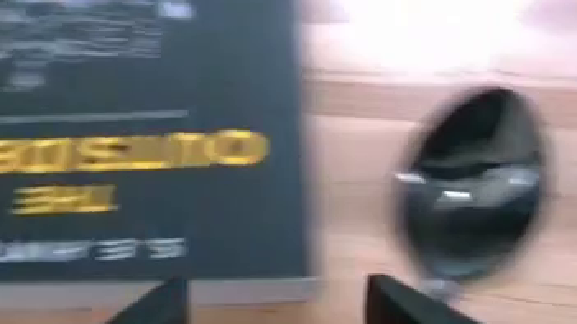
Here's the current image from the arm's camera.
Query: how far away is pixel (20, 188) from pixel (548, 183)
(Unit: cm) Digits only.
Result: 16.5
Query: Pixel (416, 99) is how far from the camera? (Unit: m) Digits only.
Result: 0.197
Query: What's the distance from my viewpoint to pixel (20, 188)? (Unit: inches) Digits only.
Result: 6.2
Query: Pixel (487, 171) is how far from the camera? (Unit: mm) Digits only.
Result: 176
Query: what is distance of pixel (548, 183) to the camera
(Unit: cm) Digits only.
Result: 17.6
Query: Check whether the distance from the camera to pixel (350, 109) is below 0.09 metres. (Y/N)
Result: N
